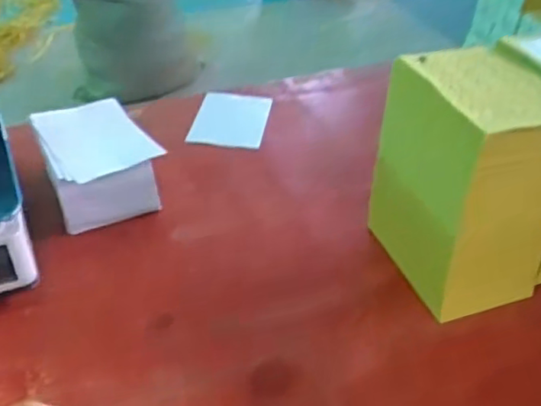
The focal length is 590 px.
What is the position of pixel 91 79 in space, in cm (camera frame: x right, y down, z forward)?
(-71.5, -49.3, 238.2)

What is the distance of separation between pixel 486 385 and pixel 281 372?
192 millimetres

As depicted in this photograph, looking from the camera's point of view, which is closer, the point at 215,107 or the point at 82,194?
the point at 82,194

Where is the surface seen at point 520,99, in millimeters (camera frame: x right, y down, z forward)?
(229, -94, 545)

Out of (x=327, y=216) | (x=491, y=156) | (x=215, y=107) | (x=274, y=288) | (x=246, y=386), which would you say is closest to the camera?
(x=491, y=156)

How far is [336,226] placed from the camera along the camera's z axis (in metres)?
0.701

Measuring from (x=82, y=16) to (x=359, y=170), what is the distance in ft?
5.690

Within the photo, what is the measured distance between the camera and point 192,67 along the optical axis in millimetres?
2390

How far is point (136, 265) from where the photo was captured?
0.657 metres

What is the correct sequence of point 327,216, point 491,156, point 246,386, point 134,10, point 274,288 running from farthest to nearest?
point 134,10 → point 327,216 → point 274,288 → point 246,386 → point 491,156

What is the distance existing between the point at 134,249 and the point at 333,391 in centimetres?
27.2

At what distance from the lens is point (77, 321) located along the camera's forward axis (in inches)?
23.55

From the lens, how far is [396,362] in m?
0.578

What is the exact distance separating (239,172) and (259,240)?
134 mm

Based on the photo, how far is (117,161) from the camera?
2.232ft

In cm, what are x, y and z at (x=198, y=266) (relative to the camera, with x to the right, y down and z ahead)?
(-7.9, 7.0, 65.3)

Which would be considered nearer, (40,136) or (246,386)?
(246,386)

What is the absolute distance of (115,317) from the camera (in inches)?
23.82

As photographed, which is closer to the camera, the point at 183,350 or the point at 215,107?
the point at 183,350

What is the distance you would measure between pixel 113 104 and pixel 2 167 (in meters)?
0.192

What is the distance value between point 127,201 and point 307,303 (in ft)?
0.800

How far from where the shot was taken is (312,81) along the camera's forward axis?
39.77 inches

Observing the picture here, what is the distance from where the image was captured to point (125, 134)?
72.1 cm
